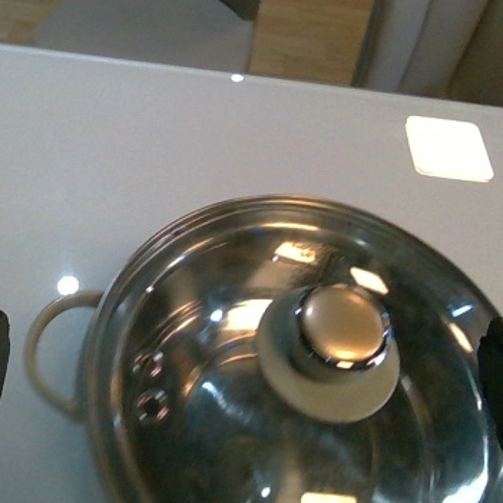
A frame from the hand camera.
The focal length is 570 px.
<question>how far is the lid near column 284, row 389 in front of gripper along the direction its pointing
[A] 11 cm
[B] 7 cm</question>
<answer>A</answer>
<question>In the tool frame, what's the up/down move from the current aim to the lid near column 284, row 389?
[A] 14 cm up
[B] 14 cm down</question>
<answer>B</answer>
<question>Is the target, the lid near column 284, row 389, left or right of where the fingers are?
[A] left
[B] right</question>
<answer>B</answer>
